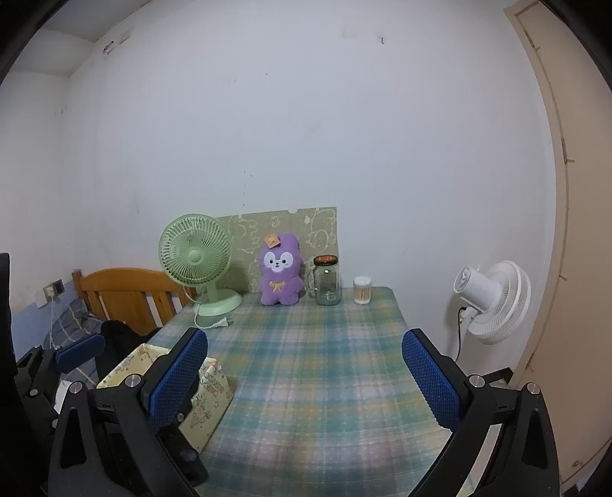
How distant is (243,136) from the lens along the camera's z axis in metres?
0.68

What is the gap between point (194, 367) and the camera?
0.09m

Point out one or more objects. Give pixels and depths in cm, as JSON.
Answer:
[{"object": "box", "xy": [207, 390], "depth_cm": 30.1}, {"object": "white floor fan", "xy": [493, 302], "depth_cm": 55.6}]

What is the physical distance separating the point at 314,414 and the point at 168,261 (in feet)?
1.75

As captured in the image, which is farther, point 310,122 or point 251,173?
point 251,173

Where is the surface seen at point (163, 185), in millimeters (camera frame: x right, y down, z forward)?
(-531, -292, 744)

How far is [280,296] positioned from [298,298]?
78mm

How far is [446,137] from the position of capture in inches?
24.18

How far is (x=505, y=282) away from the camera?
54.5 cm

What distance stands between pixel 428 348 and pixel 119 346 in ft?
3.60

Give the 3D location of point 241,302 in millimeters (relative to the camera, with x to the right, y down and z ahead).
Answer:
(-211, 133, 770)

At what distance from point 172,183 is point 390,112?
2.627 feet

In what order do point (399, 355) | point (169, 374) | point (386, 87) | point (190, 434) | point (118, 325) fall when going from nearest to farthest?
1. point (169, 374)
2. point (190, 434)
3. point (399, 355)
4. point (386, 87)
5. point (118, 325)

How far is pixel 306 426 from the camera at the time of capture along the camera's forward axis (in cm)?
31.1

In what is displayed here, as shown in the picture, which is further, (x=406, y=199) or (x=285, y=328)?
(x=406, y=199)

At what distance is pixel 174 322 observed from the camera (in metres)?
0.65

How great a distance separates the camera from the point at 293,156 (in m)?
0.69

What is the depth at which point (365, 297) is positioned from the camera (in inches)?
26.82
